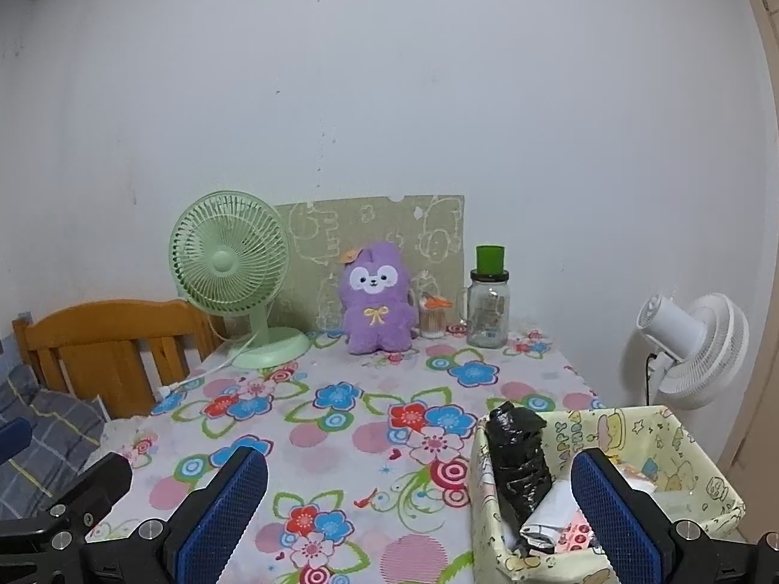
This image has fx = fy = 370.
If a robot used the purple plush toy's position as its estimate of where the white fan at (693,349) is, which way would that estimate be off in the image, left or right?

left

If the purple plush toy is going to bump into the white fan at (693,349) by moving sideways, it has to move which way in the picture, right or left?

right

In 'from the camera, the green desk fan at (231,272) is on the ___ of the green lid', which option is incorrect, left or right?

right

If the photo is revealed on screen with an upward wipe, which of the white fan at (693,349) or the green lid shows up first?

the white fan

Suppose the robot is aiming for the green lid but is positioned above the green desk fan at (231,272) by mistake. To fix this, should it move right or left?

right

